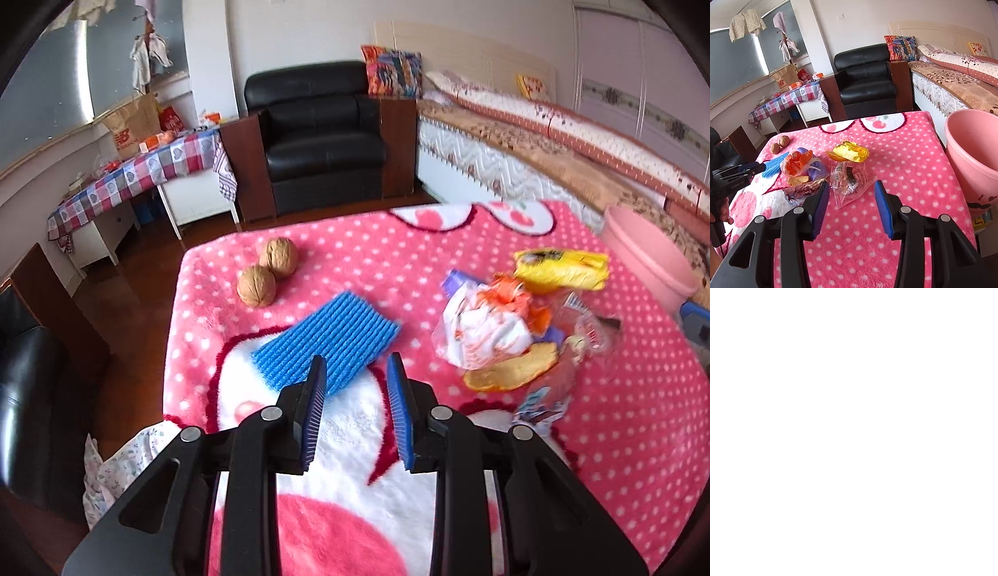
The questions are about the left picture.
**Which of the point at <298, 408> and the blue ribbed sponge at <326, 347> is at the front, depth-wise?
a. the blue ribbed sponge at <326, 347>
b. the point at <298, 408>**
b

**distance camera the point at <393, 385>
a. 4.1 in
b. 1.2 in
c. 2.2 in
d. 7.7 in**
a

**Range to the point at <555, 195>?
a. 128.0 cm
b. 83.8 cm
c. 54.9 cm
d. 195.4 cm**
c

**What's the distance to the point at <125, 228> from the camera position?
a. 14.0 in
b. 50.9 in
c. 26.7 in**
b

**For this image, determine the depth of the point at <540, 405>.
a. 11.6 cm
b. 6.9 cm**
a

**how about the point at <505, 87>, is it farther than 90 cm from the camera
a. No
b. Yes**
b

